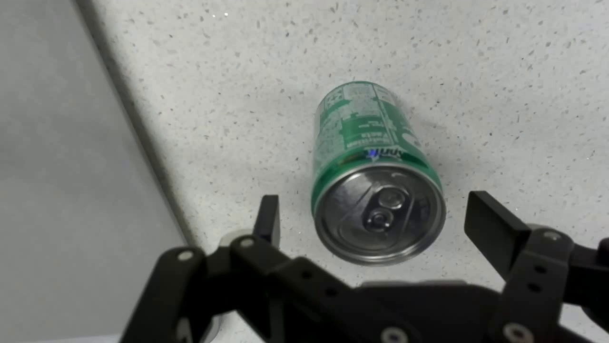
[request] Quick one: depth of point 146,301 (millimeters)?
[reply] 86
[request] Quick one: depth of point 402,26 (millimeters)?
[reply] 202
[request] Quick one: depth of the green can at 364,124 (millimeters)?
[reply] 157
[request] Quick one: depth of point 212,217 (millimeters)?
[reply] 277
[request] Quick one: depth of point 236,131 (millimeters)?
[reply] 238
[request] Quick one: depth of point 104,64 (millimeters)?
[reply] 203
